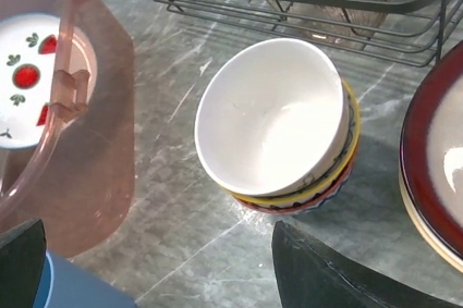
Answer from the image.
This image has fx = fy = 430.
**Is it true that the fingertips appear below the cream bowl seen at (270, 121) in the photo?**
yes

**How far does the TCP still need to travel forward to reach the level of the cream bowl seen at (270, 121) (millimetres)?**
184 millimetres

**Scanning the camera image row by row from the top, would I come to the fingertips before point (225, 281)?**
yes

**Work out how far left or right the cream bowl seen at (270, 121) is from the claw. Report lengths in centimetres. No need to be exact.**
9 centimetres to the right

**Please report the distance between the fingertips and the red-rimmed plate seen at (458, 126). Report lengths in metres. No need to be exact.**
0.27 metres

